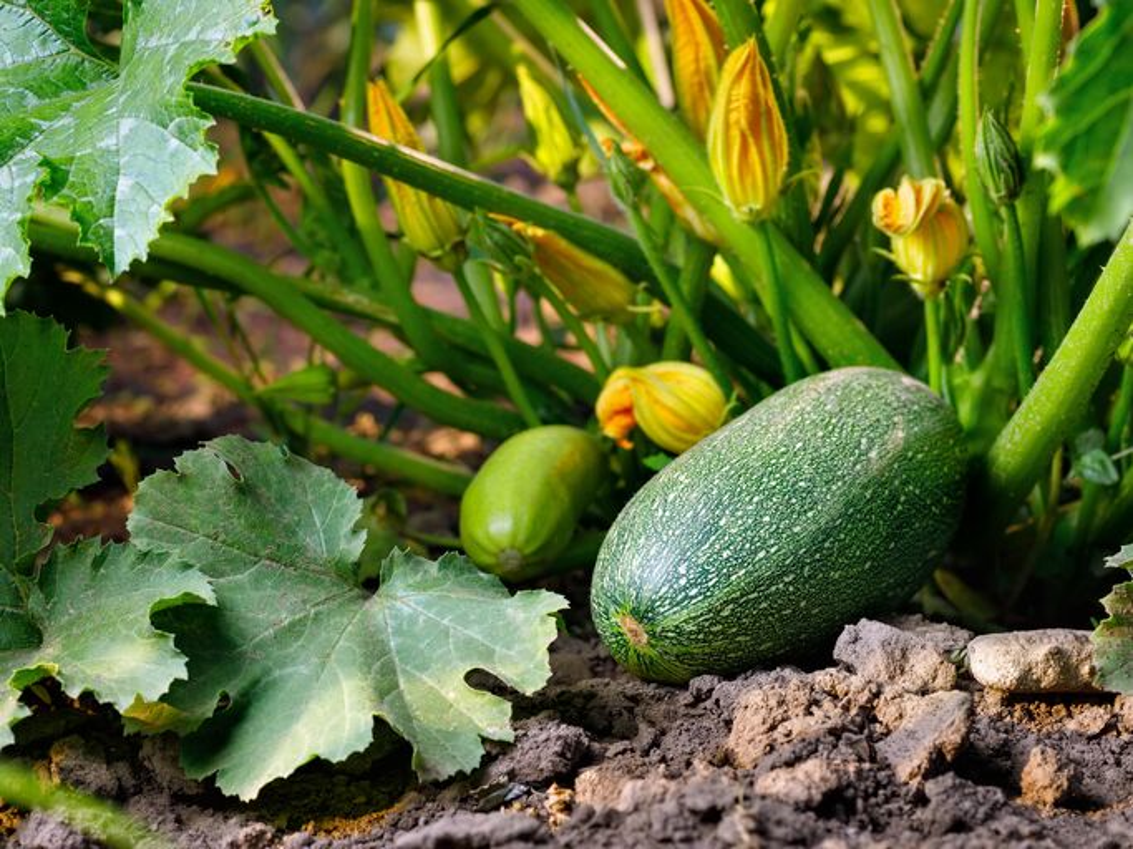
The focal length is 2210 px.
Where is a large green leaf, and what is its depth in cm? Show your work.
Pixel: (325, 624)
Opposite edges: (130, 521), (508, 723)
Span in pixels = √((508 − 130)² + (723 − 521)²) = 429 px
Physical span ≈ 22.0 cm
Distance = focal length × physical span / span in pixels = 2210 × 22.0 / 429 = 113.3 cm
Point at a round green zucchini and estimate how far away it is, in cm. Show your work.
Pixel: (783, 528)
Opposite edges: (604, 640), (956, 422)
Span in pixels = √((956 − 604)² + (640 − 422)²) = 414 px
Physical span ≈ 22.1 cm
Distance = focal length × physical span / span in pixels = 2210 × 22.1 / 414 = 118.0 cm
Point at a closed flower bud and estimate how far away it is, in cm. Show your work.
Pixel: (747, 135)
Opposite edges: (742, 45), (752, 219)
Span in pixels = √((752 − 742)² + (219 − 45)²) = 174 px
Physical span ≈ 9.6 cm
Distance = focal length × physical span / span in pixels = 2210 × 9.6 / 174 = 121.9 cm
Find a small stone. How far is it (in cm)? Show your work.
Pixel: (1034, 660)
Opposite edges: (967, 659), (1092, 664)
Span in pixels = √((1092 − 967)² + (664 − 659)²) = 125 px
Physical span ≈ 6.3 cm
Distance = focal length × physical span / span in pixels = 2210 × 6.3 / 125 = 111.4 cm
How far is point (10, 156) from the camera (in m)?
1.128
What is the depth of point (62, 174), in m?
1.113
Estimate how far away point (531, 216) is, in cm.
128.9
